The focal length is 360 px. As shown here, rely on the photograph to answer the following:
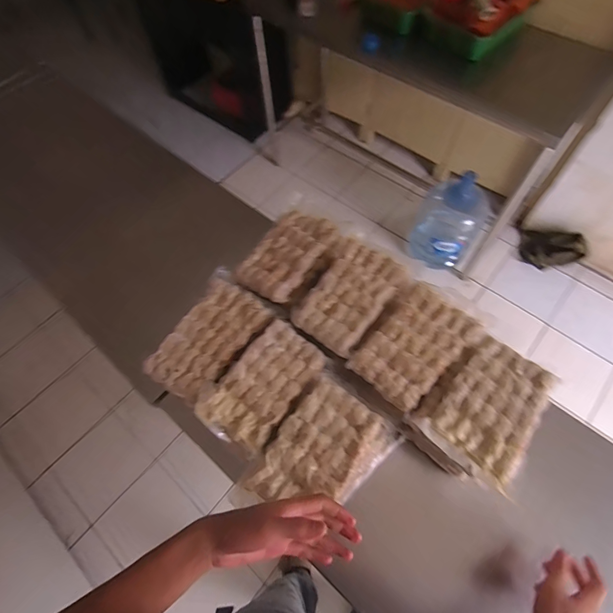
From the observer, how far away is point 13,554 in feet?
4.036

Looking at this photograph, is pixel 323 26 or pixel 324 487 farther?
pixel 323 26

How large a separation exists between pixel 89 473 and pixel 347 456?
133.3cm

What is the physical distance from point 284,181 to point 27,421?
1734 mm

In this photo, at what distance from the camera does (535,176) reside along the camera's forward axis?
116.1 cm

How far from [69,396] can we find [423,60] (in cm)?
193.8

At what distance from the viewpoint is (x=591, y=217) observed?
158.0cm

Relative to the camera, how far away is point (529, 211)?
5.628ft

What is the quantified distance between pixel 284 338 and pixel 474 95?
1282 mm

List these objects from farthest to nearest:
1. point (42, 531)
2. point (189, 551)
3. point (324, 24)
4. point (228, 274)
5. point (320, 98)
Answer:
point (320, 98) > point (324, 24) > point (42, 531) > point (228, 274) > point (189, 551)

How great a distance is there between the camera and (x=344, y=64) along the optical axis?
201.0 cm

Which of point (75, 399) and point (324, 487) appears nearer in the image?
point (324, 487)

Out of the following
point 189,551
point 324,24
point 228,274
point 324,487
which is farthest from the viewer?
point 324,24

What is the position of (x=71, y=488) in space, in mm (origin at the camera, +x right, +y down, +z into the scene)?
(-894, 695, 1389)

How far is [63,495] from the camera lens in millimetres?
1376

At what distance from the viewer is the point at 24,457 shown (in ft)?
4.713

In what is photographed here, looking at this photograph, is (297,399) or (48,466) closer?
(297,399)

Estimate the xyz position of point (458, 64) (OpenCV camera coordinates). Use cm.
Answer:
(54.6, -87.2, 131.4)

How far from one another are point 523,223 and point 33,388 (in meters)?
2.371

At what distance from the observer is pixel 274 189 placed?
7.209ft

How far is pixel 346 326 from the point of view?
0.627m

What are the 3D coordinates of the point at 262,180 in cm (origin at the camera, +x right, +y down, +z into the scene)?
(-26.4, -76.0, 219.0)

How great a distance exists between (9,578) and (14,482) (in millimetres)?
323
